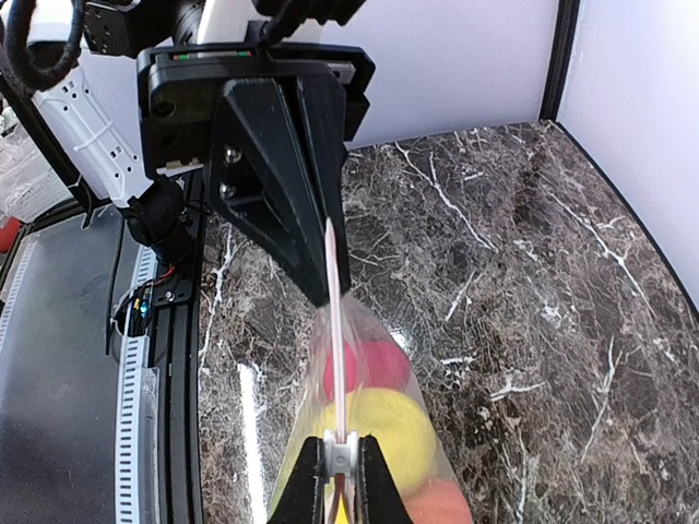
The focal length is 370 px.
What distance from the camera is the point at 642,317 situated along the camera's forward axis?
0.39 metres

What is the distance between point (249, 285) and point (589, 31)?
0.74 m

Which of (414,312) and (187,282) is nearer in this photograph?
(414,312)

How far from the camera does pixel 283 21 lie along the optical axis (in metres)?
0.10

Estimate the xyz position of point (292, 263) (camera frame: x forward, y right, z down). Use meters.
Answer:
(0.130, -0.017, 0.000)

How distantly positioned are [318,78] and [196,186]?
59.9cm

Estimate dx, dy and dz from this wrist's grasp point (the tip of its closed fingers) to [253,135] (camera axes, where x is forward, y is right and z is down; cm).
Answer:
(2.0, -2.8, -9.3)

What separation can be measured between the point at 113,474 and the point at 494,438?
1.520 feet

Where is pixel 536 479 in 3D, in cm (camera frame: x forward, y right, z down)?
(31.3, 21.0, 23.1)

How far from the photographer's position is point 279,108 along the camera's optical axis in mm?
118

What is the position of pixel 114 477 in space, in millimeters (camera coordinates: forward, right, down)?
(361, -286, 273)

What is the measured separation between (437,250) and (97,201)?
2.247 feet

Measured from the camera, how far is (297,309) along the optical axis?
0.48 metres

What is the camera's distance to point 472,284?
46.6 cm

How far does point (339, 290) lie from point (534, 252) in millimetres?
456

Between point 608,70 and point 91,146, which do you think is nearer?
point 91,146

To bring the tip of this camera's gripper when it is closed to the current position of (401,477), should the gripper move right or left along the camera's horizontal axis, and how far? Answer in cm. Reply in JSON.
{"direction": "right", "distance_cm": 3.2}

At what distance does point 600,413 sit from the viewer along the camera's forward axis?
1.109 feet

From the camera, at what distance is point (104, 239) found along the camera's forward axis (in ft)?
2.02

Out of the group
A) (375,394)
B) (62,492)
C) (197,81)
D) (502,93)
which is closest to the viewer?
(197,81)

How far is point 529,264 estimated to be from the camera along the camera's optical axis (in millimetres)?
469

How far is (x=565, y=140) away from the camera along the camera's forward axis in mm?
614

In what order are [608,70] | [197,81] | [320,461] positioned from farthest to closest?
[608,70] > [197,81] > [320,461]

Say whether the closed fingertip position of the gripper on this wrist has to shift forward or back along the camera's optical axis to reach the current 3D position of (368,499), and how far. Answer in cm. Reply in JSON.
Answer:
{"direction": "back", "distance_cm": 2.9}

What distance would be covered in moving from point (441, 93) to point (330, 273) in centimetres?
64.2

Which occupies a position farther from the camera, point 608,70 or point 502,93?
point 502,93

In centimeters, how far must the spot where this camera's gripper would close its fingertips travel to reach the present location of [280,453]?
32.8
